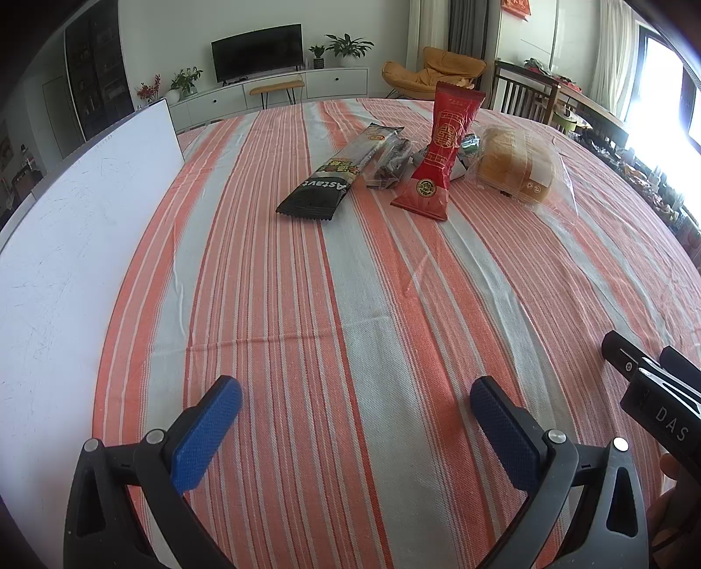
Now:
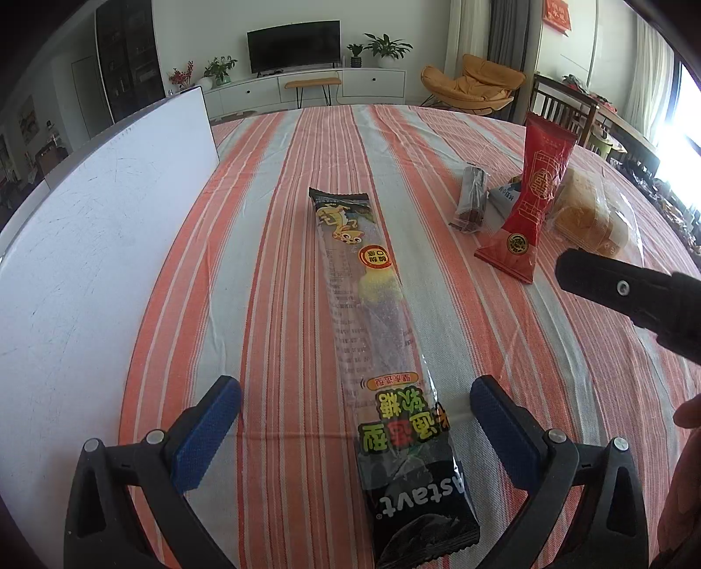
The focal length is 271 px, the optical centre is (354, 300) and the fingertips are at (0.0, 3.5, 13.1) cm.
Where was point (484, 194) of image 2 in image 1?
[406, 157]
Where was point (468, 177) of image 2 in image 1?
[387, 144]
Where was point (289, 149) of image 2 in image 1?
[243, 145]
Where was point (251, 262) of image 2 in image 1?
[205, 232]
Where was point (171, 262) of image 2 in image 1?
[144, 243]
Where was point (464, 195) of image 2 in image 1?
[381, 158]
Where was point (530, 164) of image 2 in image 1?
[436, 122]
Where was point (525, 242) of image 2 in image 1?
[433, 185]
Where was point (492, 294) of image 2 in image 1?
[404, 230]
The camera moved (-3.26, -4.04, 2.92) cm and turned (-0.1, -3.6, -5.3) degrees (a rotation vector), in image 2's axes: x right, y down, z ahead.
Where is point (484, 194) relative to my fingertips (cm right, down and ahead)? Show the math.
Same point in image 1: (406, 157)
Lens distortion: too large to triangulate
Estimated depth ≈ 19.3 cm
Right of the camera ≈ 10.8 cm
Down from the camera ≈ -8.9 cm
From the fingertips = (right, down, depth) - fingertips = (10.8, -8.9, 19.3) - (0.0, 3.5, 13.1) = (10.8, -12.4, 6.2) cm
Would closing now pinch that exact spot? no
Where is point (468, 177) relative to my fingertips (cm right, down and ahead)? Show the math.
Same point in image 1: (387, 144)
Lens distortion: too large to triangulate
Estimated depth ≈ 20.5 cm
Right of the camera ≈ 10.0 cm
Down from the camera ≈ -10.9 cm
From the fingertips = (right, down, depth) - fingertips = (10.0, -10.9, 20.5) - (0.0, 3.5, 13.1) = (10.0, -14.4, 7.4) cm
Would closing now pinch that exact spot? no
